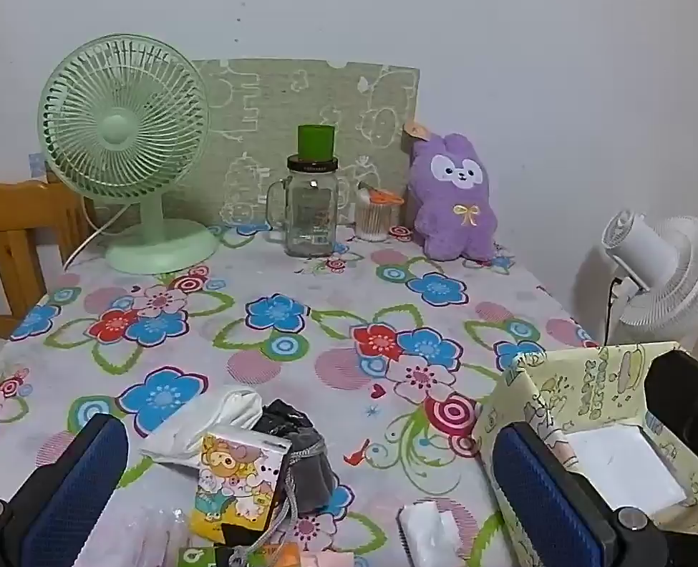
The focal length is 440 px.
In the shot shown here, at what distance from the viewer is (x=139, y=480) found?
0.921 feet

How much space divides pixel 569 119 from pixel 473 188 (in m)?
0.313

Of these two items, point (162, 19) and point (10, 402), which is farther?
point (162, 19)

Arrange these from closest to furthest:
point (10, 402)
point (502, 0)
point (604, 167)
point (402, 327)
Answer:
1. point (10, 402)
2. point (402, 327)
3. point (502, 0)
4. point (604, 167)

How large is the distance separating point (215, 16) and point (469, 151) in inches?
18.74

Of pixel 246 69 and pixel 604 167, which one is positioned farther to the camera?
pixel 604 167

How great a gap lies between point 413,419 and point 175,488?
0.678 feet

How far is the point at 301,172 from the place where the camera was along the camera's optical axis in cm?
59.1

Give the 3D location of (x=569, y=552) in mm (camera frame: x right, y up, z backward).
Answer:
(44, -51, -65)

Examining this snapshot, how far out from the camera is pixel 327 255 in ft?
2.155

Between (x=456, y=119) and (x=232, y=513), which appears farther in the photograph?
(x=456, y=119)

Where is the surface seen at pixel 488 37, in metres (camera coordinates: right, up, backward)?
(0.255, 0.432, -0.666)

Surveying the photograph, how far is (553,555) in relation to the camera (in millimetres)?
71

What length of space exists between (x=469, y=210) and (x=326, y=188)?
0.224 metres

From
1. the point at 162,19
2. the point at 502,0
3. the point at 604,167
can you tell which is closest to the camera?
the point at 162,19

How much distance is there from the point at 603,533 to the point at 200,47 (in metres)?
0.743

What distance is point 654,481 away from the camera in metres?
0.291

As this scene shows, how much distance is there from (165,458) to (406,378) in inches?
9.29

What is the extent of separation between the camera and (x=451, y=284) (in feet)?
1.991

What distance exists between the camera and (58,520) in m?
0.062

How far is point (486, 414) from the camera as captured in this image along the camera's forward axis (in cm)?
31.8

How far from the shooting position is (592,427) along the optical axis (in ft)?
1.125

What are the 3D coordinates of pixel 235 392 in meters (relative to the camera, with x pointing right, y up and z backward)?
(-0.078, -0.076, -0.295)
